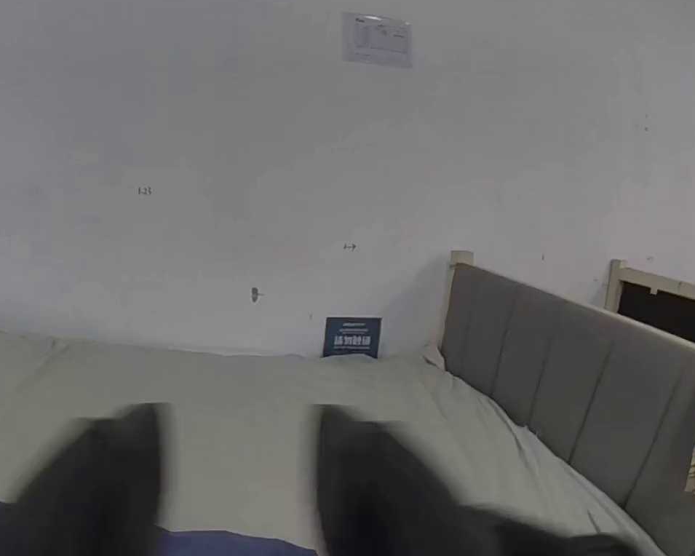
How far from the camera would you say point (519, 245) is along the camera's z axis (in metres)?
1.403

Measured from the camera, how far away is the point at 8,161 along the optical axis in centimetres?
90.9

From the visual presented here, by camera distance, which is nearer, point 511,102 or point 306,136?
point 306,136

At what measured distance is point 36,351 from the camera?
2.877 ft

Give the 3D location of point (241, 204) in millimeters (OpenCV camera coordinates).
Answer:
(-298, -207, 1130)

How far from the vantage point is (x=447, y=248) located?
4.353 ft

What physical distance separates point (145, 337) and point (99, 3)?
3.455ft

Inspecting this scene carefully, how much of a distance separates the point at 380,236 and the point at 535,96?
30.92 inches

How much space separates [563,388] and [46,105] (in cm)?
148.9

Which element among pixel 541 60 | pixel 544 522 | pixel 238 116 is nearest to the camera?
pixel 544 522

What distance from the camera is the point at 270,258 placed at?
1182 mm

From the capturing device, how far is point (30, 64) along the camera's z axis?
86.7 centimetres

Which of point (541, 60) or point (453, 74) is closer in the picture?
point (453, 74)

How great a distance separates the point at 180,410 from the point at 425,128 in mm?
1047

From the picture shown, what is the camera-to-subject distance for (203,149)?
1.072m

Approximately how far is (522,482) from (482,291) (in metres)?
0.534

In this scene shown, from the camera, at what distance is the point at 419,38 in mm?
1178

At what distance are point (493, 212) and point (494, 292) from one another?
43.6cm

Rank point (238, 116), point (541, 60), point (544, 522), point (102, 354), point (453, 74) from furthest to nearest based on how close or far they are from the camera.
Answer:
point (541, 60)
point (453, 74)
point (238, 116)
point (102, 354)
point (544, 522)

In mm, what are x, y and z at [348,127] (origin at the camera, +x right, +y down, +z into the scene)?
(17, -438, 1171)

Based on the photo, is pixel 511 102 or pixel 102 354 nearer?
pixel 102 354

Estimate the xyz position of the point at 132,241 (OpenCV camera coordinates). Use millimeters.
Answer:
(-610, -99, 1063)

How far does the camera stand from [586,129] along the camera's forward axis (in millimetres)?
1413
